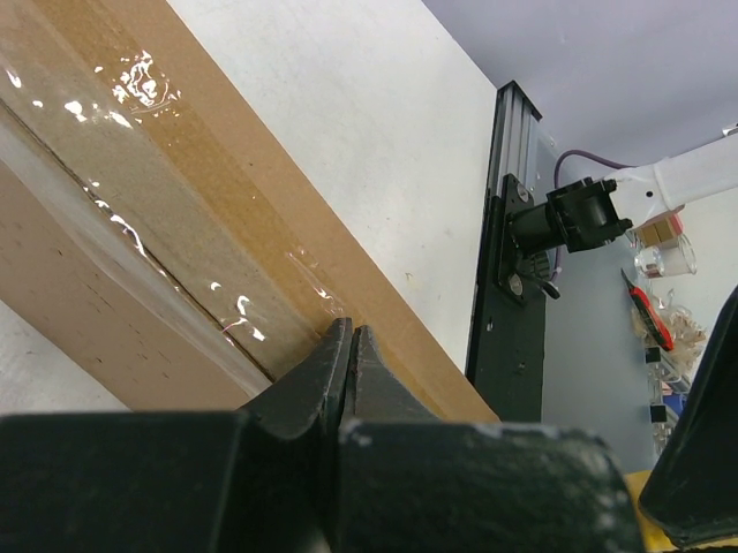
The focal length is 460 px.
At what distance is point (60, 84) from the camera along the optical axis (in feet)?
0.380

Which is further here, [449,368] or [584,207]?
[584,207]

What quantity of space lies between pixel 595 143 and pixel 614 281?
0.259 meters

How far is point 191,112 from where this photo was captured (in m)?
0.138

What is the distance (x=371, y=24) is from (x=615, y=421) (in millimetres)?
673

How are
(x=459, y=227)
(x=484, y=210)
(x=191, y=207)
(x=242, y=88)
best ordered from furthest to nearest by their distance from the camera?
(x=484, y=210) → (x=459, y=227) → (x=242, y=88) → (x=191, y=207)

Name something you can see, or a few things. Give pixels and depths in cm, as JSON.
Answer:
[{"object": "black rail", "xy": [509, 357], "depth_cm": 54.8}]

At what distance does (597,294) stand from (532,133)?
0.301 meters

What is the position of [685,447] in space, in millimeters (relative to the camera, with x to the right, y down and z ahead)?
(92, 48, 129)

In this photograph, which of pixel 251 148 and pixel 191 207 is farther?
pixel 251 148

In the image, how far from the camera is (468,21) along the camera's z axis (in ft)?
2.275

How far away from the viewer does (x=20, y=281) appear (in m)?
0.206

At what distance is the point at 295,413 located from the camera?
3.04 inches

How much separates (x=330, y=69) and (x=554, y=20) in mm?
411

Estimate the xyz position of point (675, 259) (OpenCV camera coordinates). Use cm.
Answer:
(62.5, -4.5, 90.8)

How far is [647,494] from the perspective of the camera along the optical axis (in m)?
0.131

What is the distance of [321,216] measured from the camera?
16.7 centimetres

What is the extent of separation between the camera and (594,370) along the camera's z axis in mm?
701
